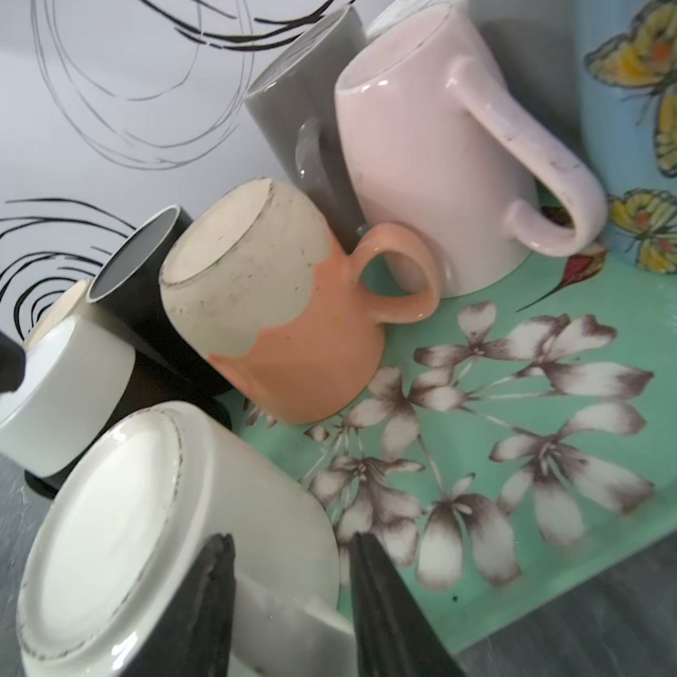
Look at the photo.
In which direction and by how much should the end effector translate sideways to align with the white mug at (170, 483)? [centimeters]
Left by 3cm.

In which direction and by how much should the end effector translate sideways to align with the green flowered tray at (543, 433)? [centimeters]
Right by 9cm.

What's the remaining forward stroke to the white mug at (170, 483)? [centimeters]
2cm.

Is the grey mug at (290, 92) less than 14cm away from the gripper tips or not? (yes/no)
No.

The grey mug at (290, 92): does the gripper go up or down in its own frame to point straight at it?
Up.

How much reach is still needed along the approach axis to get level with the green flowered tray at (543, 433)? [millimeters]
45mm.

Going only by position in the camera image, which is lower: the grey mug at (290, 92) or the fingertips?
The fingertips.

